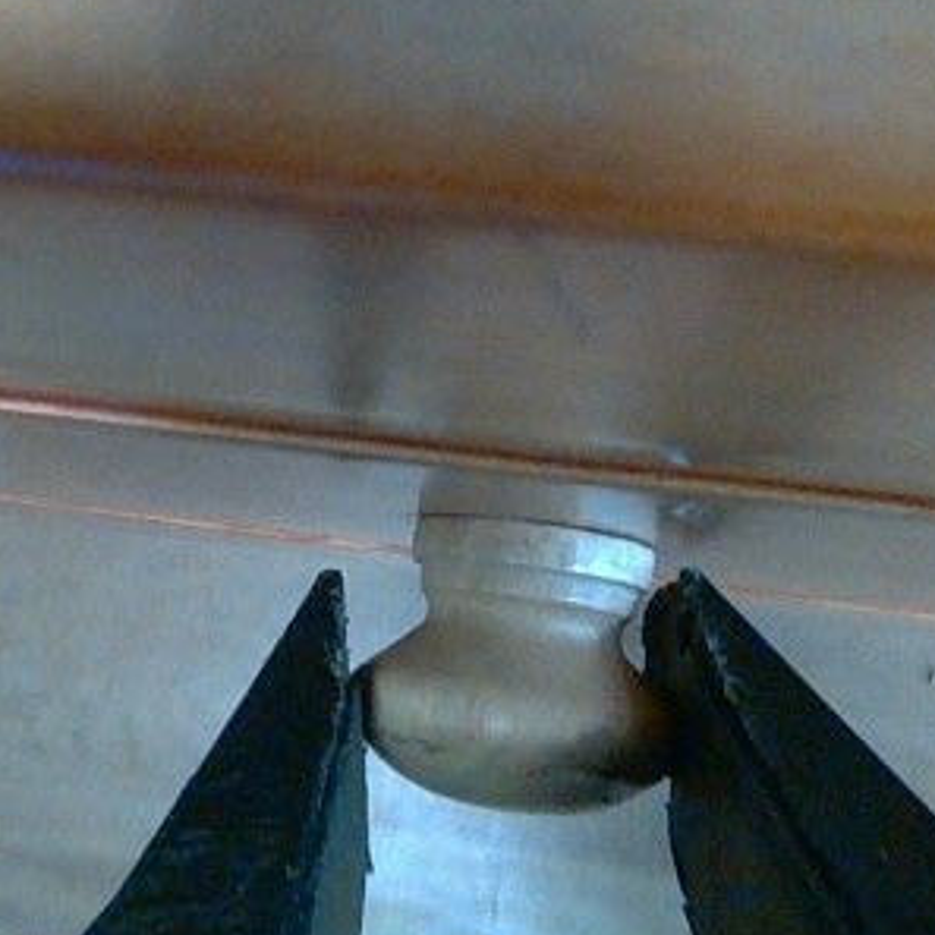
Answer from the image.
Quick check: width of the round knob (inches)? Just the number.
0.7
